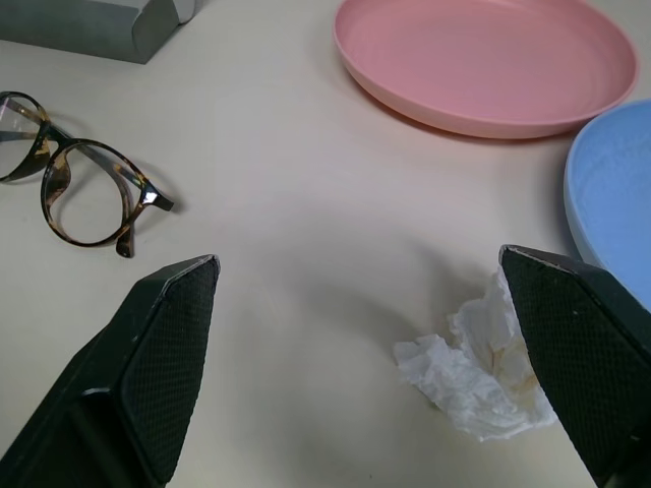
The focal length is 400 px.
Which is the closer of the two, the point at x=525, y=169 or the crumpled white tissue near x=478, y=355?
It's the crumpled white tissue near x=478, y=355.
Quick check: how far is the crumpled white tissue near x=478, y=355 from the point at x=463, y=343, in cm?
Looks like 0.6 cm.
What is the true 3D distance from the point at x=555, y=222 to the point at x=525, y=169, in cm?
roughly 3.7 cm
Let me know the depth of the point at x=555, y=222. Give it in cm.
Close to 19.1 cm.
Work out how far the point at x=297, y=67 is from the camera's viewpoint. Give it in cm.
The camera is 27.0 cm from the point at x=297, y=67.
